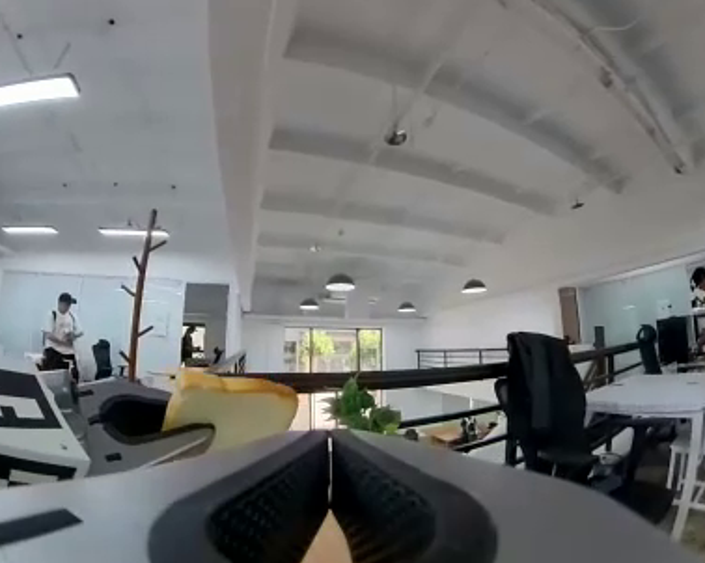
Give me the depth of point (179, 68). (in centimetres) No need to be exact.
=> I'd say 208 cm.
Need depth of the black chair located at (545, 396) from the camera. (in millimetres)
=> I'd say 1099 mm.
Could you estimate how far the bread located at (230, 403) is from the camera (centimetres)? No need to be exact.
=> I'd estimate 21 cm.
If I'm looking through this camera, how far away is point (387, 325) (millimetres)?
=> Its depth is about 6947 mm.
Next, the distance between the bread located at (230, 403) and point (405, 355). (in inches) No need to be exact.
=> I get 273 in.
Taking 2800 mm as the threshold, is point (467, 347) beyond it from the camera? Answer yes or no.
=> yes
